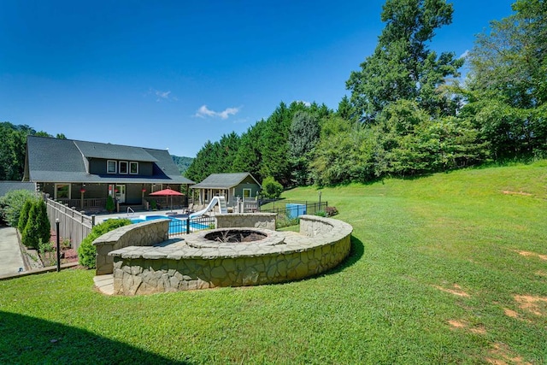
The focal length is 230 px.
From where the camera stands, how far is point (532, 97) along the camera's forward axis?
17.8m

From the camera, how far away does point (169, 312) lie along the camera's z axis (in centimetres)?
324

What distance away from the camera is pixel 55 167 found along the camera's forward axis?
1869cm

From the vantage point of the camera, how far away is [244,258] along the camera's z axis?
422 cm

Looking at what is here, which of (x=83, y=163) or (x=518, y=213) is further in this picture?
(x=83, y=163)

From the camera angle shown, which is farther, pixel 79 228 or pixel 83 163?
pixel 83 163

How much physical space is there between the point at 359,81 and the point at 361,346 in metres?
35.4

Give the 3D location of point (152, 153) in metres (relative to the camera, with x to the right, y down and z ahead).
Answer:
(-13.63, -3.28, 26.27)

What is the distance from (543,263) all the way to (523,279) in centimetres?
135

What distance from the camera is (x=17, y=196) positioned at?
42.3 ft

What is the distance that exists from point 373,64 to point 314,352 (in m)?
34.4

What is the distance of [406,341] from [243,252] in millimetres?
2680

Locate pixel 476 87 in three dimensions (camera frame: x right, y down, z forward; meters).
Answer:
(17.78, -8.31, 20.41)

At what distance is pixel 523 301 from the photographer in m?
3.77

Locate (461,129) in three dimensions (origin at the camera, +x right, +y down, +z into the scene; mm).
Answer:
(16128, -4555, 20031)

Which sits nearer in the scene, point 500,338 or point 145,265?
point 500,338

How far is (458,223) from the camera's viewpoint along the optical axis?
8.45m

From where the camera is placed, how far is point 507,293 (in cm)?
399

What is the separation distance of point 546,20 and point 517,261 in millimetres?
22373

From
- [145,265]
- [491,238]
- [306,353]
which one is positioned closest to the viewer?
[306,353]

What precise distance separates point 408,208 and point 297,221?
562 centimetres

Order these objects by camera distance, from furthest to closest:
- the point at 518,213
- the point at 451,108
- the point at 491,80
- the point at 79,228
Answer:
1. the point at 451,108
2. the point at 491,80
3. the point at 518,213
4. the point at 79,228

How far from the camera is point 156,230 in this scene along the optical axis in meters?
7.58
